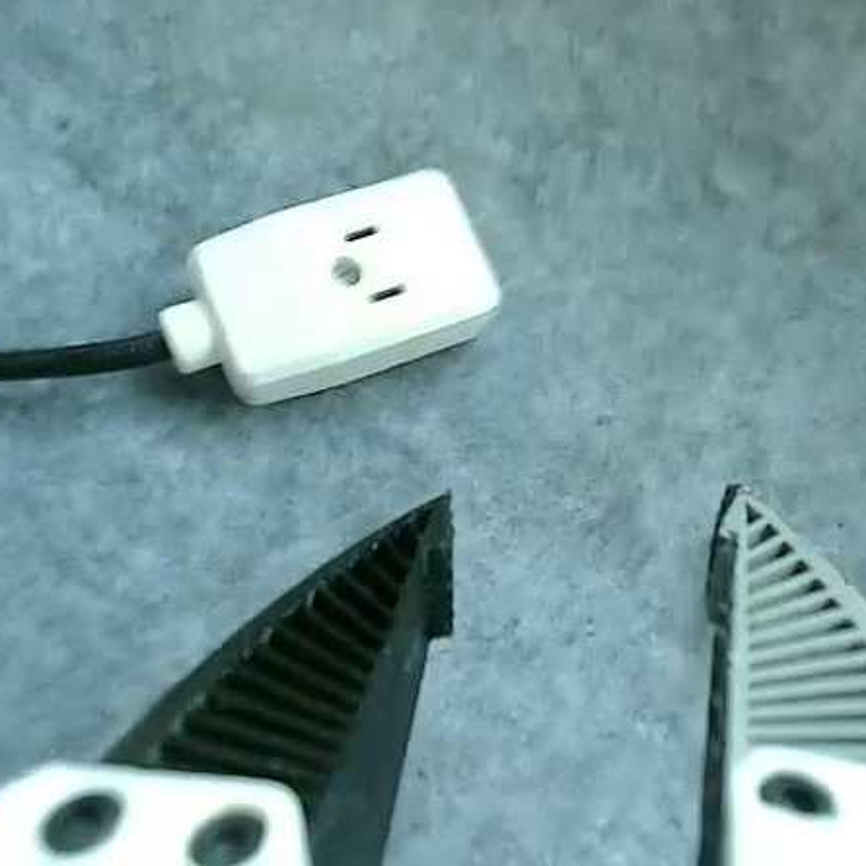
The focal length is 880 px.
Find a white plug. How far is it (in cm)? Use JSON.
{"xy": [343, 287], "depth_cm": 15.5}
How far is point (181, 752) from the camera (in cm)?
8.2
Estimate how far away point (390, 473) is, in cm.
16.6
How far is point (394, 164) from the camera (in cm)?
18.5
